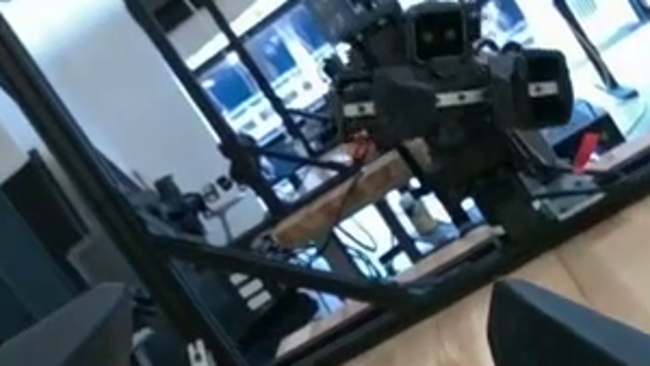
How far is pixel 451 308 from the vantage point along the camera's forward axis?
0.746 meters

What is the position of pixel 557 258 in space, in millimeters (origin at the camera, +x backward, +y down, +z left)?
(-708, 74, -224)

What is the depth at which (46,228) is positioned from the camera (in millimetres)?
3467

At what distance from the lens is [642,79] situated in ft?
13.309

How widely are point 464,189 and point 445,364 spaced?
0.609 ft

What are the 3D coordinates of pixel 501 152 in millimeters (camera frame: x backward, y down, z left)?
(-725, -30, -174)

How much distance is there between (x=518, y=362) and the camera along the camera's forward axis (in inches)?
3.90

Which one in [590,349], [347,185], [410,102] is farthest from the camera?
[347,185]

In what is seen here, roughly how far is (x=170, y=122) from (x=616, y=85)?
2566 mm

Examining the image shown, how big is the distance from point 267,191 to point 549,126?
160.5cm

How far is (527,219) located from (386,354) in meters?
0.198

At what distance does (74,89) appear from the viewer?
4281mm

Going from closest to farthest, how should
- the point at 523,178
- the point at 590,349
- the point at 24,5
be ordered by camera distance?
the point at 590,349
the point at 523,178
the point at 24,5

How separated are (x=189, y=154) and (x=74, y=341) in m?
4.276

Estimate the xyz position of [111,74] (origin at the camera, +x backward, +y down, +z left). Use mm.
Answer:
(-4246, -663, 1307)

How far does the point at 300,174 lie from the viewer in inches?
88.23

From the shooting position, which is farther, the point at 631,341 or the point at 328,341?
the point at 328,341

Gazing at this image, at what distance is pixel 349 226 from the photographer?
1834mm

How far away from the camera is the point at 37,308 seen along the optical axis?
3201 millimetres

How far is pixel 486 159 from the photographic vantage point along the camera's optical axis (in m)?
0.724

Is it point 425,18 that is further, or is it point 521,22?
point 521,22

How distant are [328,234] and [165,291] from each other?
1.091m

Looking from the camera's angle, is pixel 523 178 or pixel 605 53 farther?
pixel 605 53
